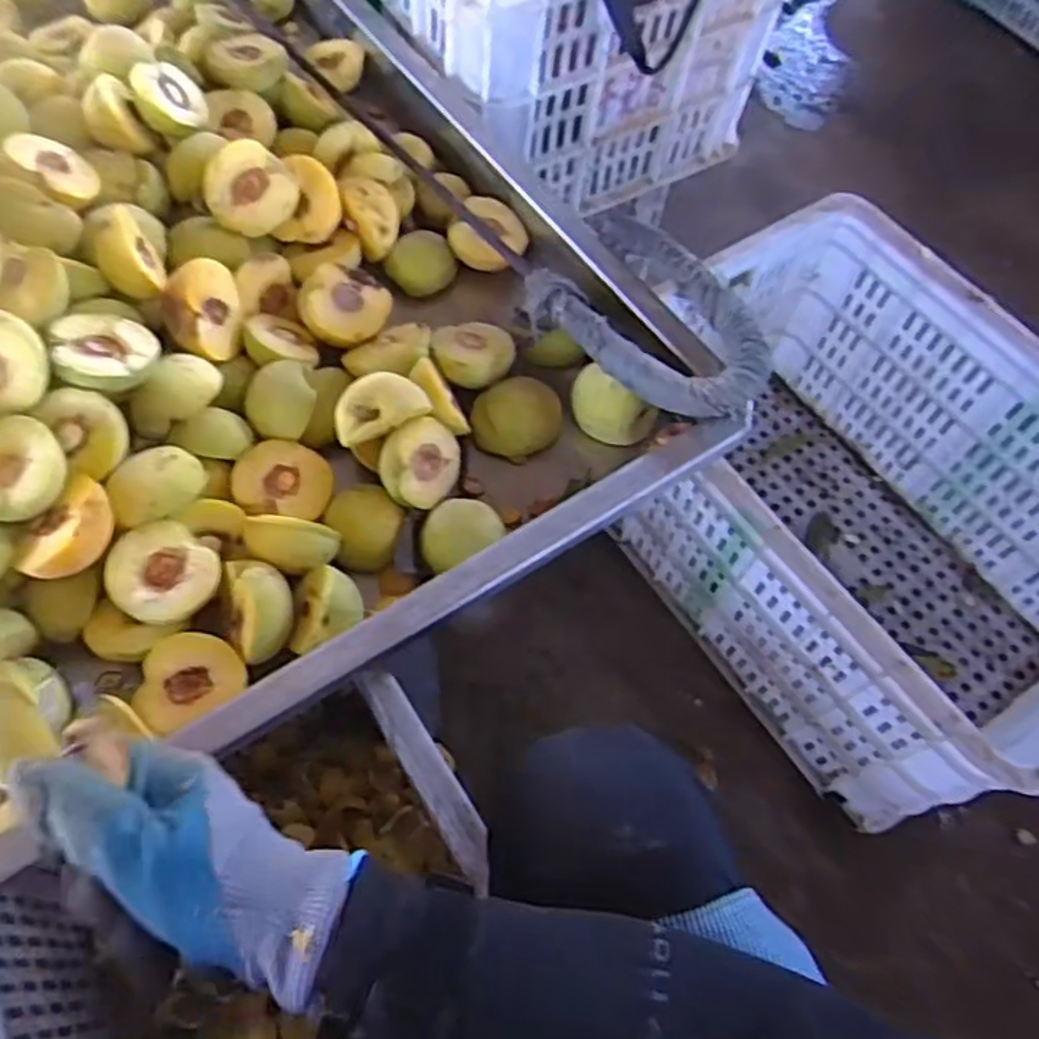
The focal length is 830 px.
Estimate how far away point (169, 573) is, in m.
0.466
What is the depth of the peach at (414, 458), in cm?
53.5
